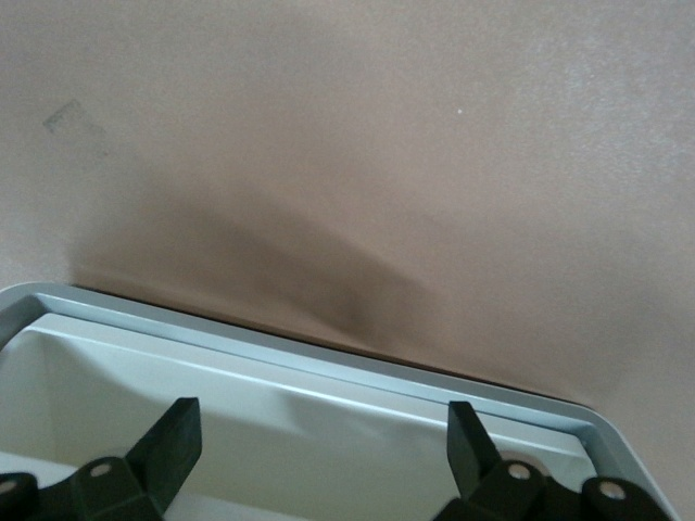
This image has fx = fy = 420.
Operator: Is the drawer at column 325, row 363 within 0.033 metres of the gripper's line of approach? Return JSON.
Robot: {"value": true}
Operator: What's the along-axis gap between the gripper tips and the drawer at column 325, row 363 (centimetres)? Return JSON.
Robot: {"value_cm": 2}
